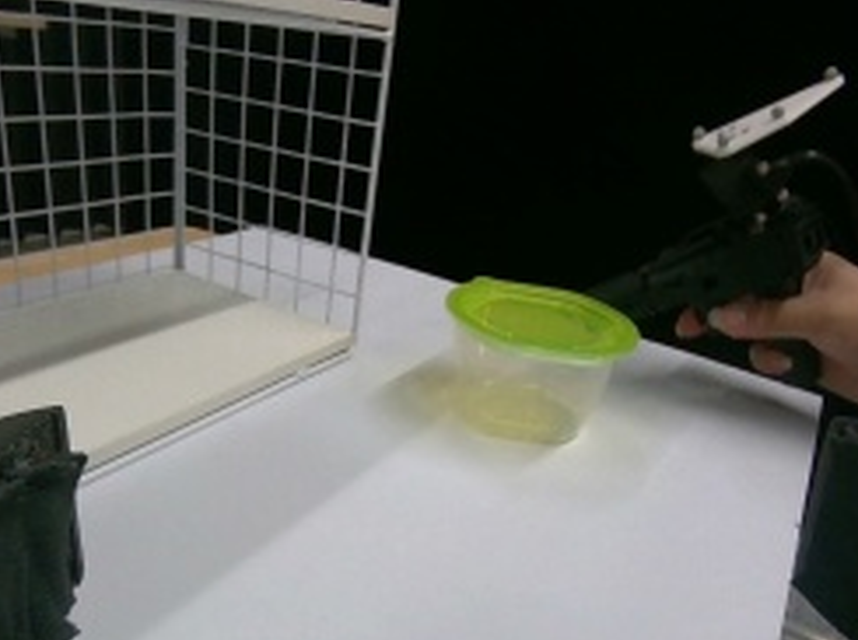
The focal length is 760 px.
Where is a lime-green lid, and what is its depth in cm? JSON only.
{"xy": [544, 320], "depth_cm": 44.1}
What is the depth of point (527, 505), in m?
0.357
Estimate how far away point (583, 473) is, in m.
0.391
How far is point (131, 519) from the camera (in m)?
0.311
